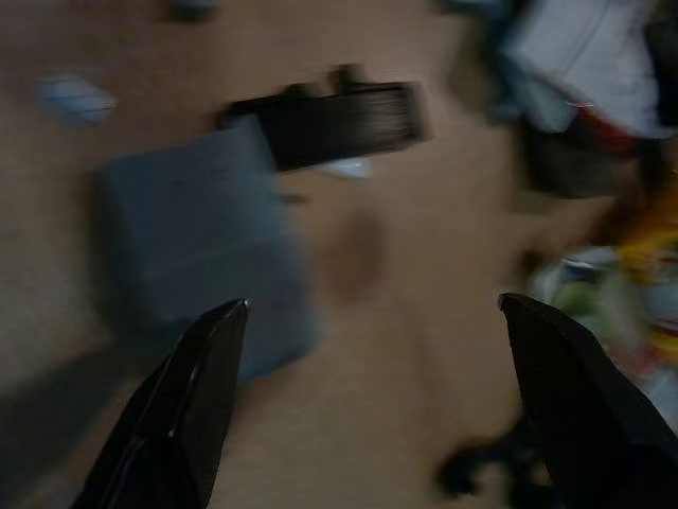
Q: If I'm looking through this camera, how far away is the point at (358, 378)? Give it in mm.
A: 181
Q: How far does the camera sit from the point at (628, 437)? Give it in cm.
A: 6.3
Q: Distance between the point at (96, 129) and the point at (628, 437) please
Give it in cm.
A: 15.0
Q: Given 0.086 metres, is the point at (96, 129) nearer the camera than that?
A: Nope
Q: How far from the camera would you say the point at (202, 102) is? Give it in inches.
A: 6.0
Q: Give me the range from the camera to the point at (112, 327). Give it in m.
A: 0.125
